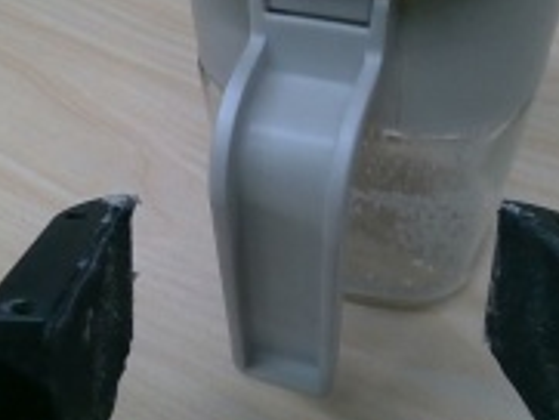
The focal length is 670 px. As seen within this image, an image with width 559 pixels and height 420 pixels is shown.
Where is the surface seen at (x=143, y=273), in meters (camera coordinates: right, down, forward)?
(-0.039, 0.018, 0.192)

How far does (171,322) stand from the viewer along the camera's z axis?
181 millimetres

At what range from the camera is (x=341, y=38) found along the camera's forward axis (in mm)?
110

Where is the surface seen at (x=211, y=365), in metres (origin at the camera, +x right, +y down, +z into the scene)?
(-0.018, 0.040, 0.173)

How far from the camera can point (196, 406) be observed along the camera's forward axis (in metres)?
0.17

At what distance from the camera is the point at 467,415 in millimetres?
163

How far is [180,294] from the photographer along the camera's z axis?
0.19 m

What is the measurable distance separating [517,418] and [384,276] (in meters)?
0.04

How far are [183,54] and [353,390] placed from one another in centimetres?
14.5

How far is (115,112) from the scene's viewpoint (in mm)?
234

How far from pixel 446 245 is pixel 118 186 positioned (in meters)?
0.11

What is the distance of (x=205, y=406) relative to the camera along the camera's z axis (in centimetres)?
16.6

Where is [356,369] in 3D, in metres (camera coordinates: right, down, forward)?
(0.019, 0.040, 0.171)

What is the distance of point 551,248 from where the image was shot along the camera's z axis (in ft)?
0.28

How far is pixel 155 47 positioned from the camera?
25.6cm
